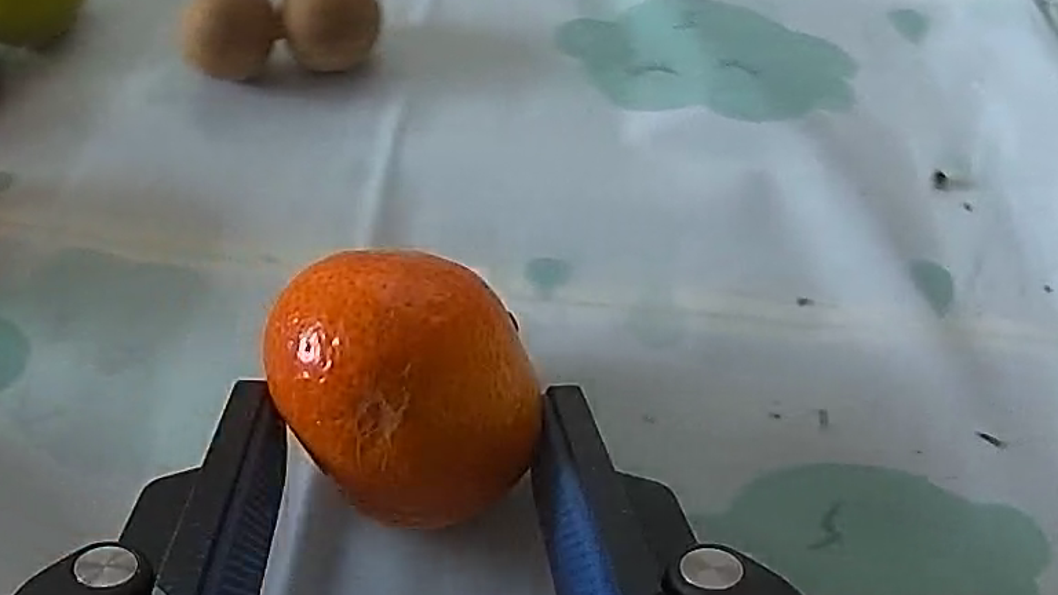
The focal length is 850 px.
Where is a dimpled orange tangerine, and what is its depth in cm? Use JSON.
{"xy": [402, 384], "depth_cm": 9.5}
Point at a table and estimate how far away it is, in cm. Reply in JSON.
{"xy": [816, 81], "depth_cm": 17.5}
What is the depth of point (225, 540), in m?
0.08
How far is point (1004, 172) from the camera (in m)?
0.15
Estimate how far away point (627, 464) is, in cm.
12.3
